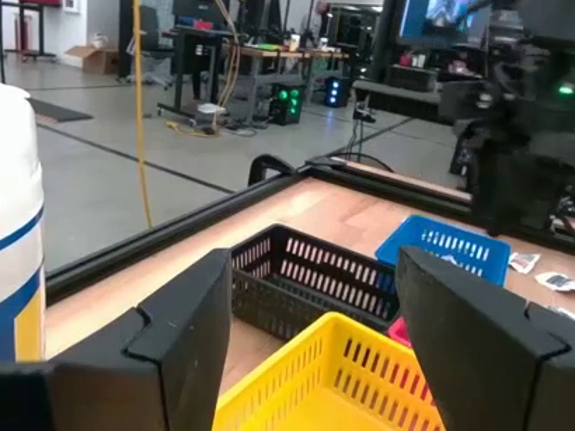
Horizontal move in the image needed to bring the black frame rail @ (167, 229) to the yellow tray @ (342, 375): right.
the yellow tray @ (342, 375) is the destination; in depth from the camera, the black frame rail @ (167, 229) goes closer
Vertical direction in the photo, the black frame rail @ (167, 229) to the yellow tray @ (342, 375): down.
